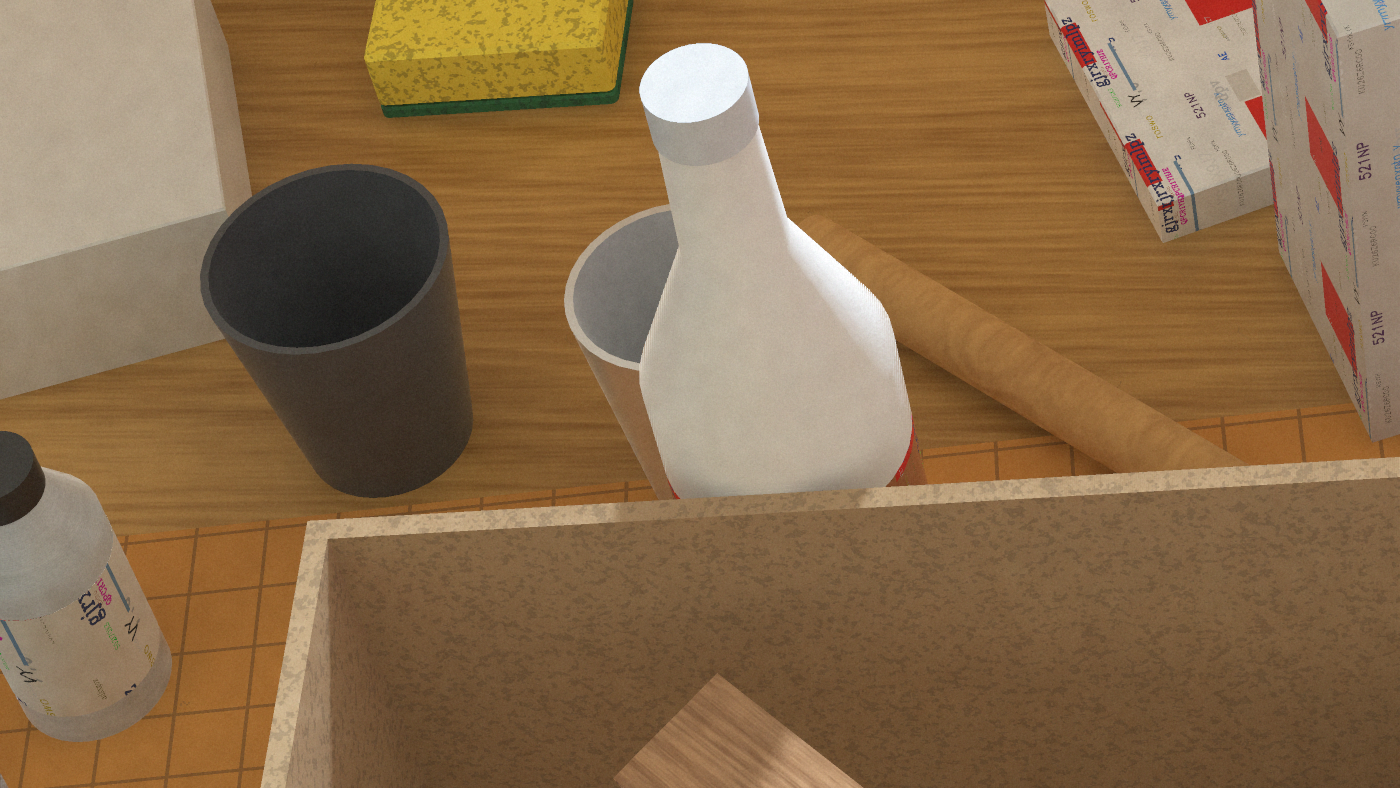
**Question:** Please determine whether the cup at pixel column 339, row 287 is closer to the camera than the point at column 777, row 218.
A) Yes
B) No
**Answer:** B

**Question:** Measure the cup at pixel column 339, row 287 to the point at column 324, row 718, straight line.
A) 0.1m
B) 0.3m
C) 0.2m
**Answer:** B

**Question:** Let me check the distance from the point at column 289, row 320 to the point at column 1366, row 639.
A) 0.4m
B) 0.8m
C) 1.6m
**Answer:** A

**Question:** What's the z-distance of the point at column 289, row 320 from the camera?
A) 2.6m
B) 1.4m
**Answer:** B

